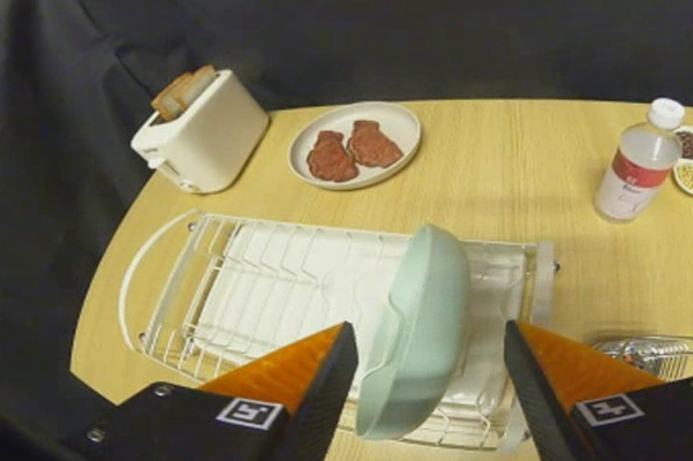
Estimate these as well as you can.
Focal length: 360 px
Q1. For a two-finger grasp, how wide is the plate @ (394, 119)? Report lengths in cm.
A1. Around 19.1 centimeters, I'd say.

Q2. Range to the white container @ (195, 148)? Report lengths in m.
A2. The camera is 0.444 meters from the white container @ (195, 148).

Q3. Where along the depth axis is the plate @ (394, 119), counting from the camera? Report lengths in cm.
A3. The plate @ (394, 119) sits about 51.5 centimeters away.

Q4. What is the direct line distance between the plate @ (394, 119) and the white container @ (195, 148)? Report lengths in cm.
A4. ~30.1 centimeters

